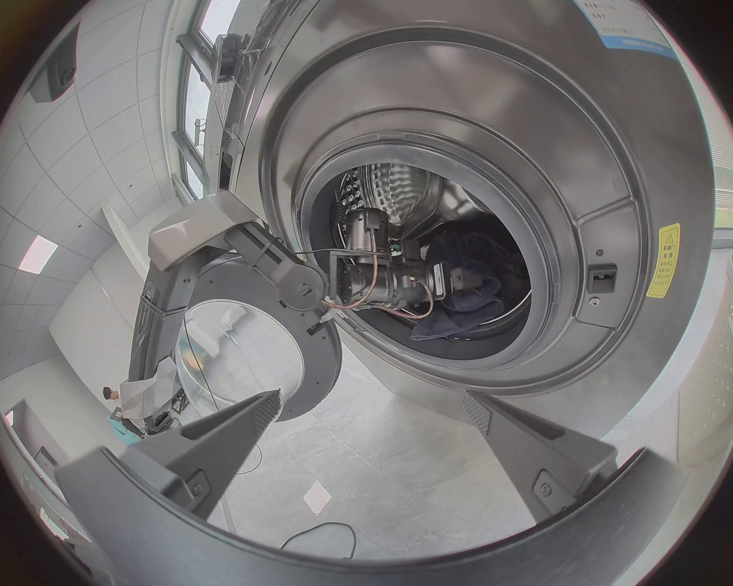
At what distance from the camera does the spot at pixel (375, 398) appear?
~26.4 inches
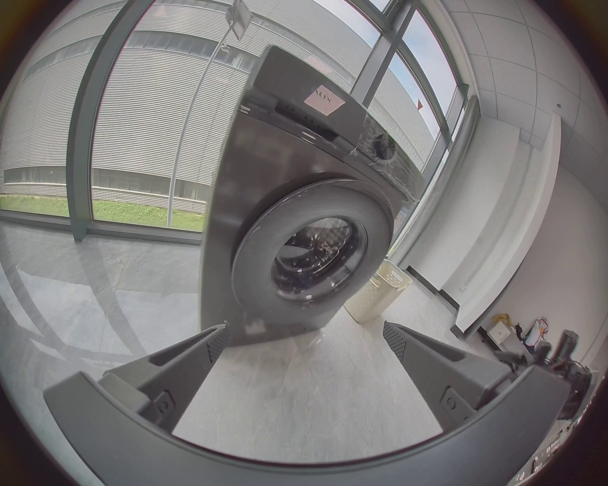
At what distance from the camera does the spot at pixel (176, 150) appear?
~25.9 inches
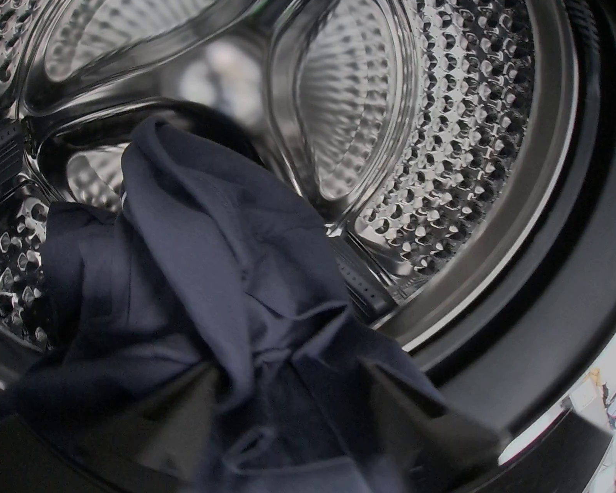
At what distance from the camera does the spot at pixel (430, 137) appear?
~8.9 inches
